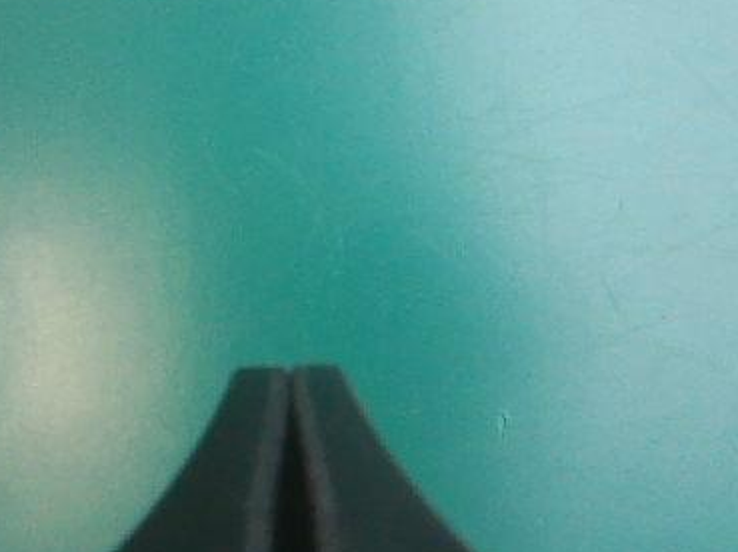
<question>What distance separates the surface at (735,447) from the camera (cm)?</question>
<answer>29.5 centimetres</answer>
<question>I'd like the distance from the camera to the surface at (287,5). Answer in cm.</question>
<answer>29.6 centimetres</answer>
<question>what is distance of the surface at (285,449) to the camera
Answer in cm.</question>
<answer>9.8 centimetres</answer>
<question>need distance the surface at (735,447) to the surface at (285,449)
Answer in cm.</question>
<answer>22.7 centimetres</answer>
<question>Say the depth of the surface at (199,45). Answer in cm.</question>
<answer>29.9 centimetres</answer>
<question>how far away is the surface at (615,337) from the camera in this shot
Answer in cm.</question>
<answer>29.5 centimetres</answer>
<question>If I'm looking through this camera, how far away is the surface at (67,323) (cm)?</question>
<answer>31.0 centimetres</answer>
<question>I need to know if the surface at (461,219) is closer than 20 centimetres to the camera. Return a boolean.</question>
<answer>false</answer>
